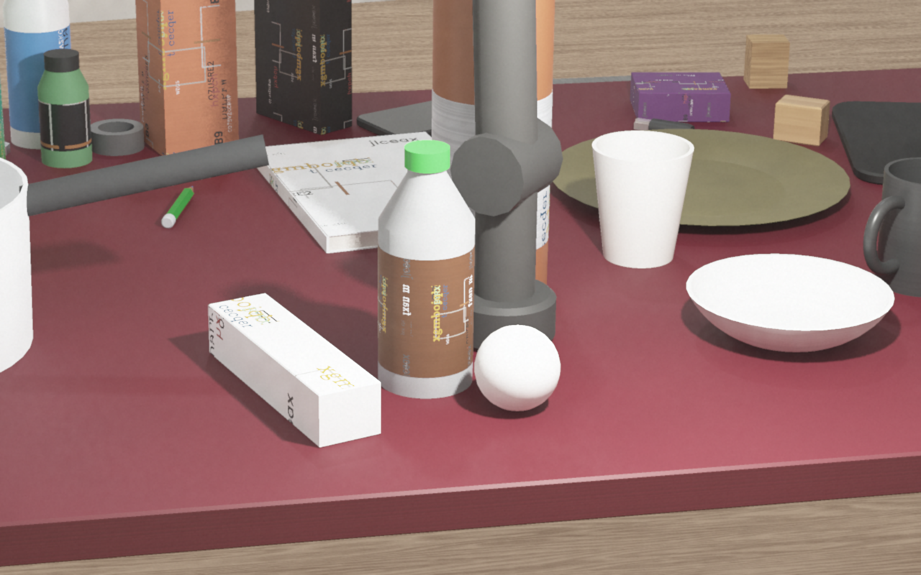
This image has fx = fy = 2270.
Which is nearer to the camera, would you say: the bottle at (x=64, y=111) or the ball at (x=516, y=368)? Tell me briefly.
Should be the ball.
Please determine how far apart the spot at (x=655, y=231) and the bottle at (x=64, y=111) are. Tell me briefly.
Just about 0.54 m.
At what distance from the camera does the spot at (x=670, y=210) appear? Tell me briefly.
Estimated at 1.74 m.
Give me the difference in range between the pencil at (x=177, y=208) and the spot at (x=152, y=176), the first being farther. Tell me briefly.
by 0.27 m
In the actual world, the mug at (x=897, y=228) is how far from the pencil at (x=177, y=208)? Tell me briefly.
About 0.58 m.
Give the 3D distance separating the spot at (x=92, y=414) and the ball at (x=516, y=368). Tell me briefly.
Roughly 0.28 m.
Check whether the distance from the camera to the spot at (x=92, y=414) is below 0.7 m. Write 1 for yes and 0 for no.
0
